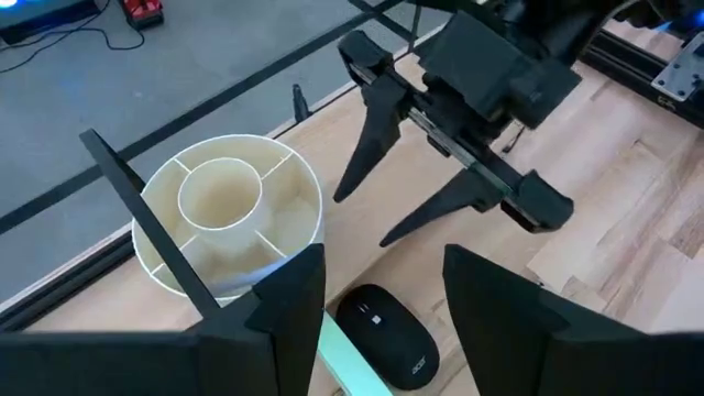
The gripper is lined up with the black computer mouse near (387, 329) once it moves 1 inch right and 8 inches down.
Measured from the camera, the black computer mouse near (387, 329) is 14 inches away.
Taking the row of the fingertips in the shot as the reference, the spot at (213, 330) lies below it.
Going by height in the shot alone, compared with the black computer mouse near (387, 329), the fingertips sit higher.
